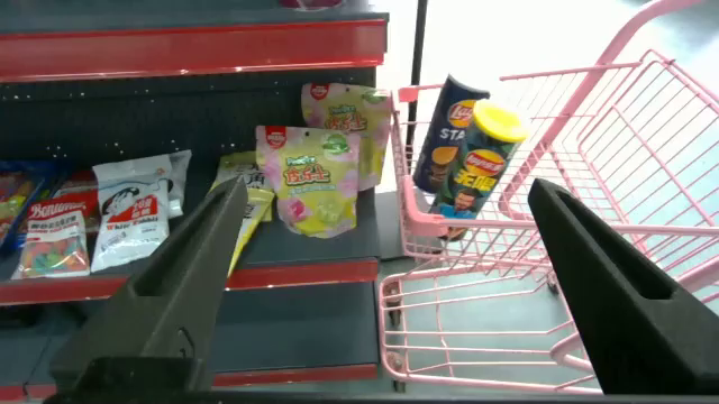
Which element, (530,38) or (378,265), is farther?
(530,38)

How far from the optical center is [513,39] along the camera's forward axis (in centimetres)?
234.5

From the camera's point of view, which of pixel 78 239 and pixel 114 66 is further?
pixel 78 239

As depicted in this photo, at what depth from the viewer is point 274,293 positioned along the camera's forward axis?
3.335ft

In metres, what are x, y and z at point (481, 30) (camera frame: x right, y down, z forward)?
(0.826, -1.139, 2.420)

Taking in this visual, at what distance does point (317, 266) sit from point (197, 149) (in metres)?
0.392

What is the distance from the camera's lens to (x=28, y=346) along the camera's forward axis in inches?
36.82

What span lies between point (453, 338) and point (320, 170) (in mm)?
756

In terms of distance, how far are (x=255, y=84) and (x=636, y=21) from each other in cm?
65.7

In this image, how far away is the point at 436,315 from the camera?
1.122 metres

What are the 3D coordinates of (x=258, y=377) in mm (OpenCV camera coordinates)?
(-245, 440, 917)

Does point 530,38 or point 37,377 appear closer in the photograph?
point 37,377

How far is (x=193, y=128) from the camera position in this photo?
75.9 cm

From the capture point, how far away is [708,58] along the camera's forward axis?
87.18 inches

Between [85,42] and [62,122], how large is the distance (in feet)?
1.759

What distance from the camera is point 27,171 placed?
0.767 meters

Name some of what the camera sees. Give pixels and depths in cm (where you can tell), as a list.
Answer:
- green can (478, 163): 44.0 cm
- pink cart (483, 228)
- blue can (447, 124): 51.3 cm

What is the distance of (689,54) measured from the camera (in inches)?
88.70
